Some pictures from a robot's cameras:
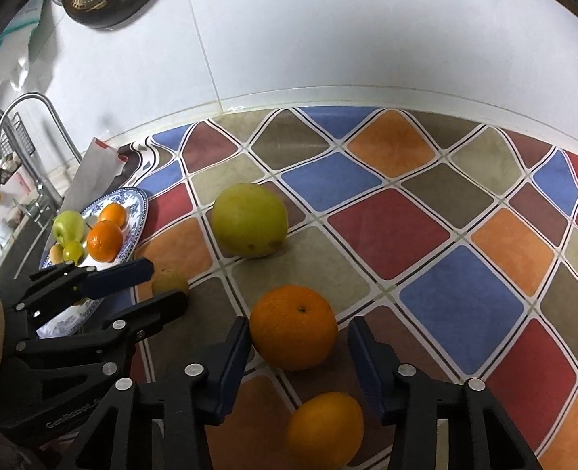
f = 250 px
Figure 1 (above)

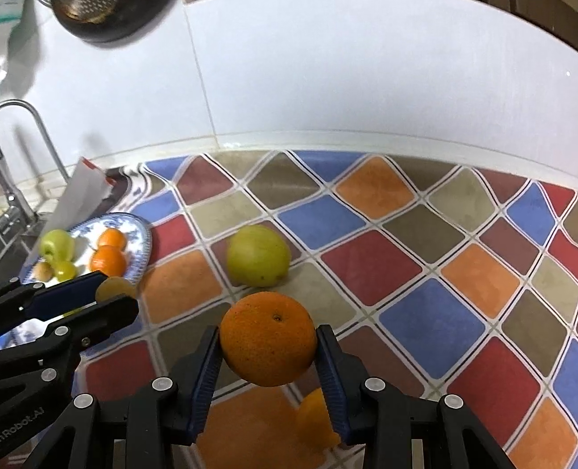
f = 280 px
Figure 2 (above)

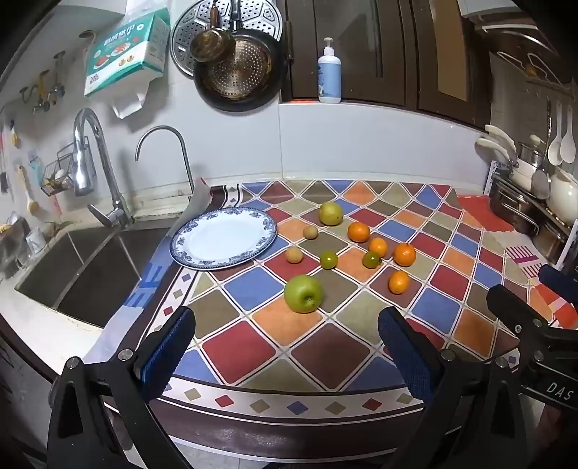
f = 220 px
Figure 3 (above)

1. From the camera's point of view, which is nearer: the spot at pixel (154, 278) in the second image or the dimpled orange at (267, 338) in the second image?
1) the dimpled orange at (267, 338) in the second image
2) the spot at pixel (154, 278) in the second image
1) the dimpled orange at (267, 338) in the second image
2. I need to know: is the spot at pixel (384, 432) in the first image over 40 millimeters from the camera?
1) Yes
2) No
1) Yes
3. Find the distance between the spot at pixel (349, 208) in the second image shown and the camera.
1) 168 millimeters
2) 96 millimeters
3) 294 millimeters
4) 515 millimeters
3) 294 millimeters
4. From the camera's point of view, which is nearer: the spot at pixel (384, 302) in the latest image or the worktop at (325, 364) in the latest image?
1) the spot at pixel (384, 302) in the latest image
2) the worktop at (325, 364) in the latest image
2) the worktop at (325, 364) in the latest image
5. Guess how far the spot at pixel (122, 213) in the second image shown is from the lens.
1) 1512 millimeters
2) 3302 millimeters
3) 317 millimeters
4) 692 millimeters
3) 317 millimeters
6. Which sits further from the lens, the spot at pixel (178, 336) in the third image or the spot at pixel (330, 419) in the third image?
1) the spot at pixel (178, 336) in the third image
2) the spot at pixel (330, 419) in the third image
2) the spot at pixel (330, 419) in the third image
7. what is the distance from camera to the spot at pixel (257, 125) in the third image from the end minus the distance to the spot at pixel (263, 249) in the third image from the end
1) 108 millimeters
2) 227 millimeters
1) 108 millimeters
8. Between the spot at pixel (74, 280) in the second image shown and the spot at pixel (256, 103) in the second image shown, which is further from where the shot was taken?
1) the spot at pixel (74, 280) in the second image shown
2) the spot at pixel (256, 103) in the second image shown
2) the spot at pixel (256, 103) in the second image shown
